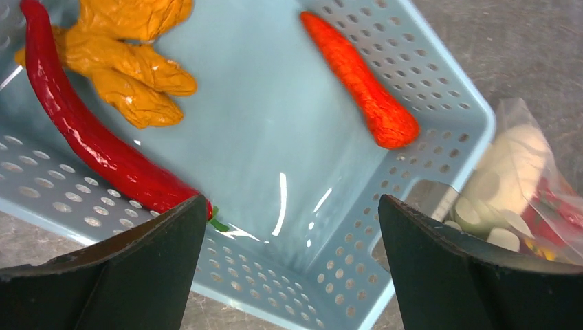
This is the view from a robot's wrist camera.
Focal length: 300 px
If I push the orange carrot from its left side, will it move toward the centre or away from the centre of the photo?
away from the centre
After a pan to centre the orange carrot that goes twice as far as needed, on which side of centre does the orange carrot end up, right or left?
left
